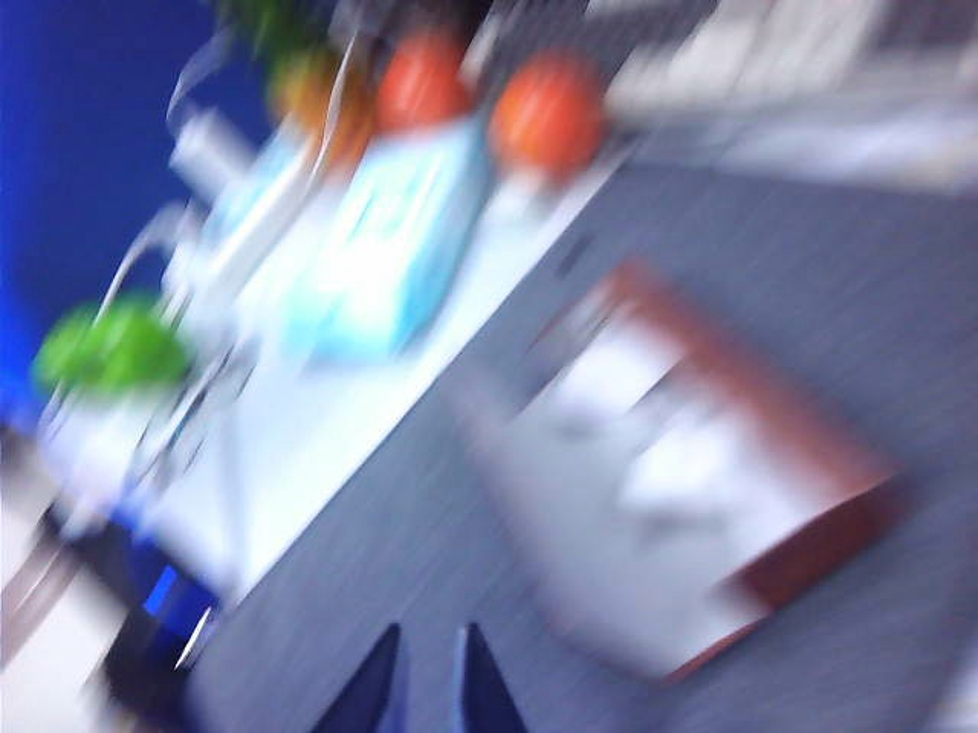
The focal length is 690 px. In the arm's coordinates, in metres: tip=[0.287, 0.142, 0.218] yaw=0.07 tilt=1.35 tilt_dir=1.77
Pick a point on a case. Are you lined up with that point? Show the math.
Case: at (688, 475)
Spot straight below the gripper: below the image
Error right in the image ~ 0.011 m
Error up in the image ~ 0.110 m
Image right, in the arm's axes = (cos(yaw), sin(yaw)) = (cos(0.07), sin(0.07)) = (0.998, 0.070)
Image up, in the arm's axes = (-sin(yaw), cos(yaw)) = (-0.070, 0.998)
Move = error right * image right + error up * image up = 0.011 * (0.998, 0.070) + 0.110 * (-0.070, 0.998) = (0.003, 0.111) m
New position = tip + move = (0.287, 0.142) + (0.003, 0.111) = (0.290, 0.253) m
Length of the move = sqrt(0.003**2 + 0.111**2) = 0.111 m
Lined up (within 0.02 m)? 0.111 >= 0.02, so no
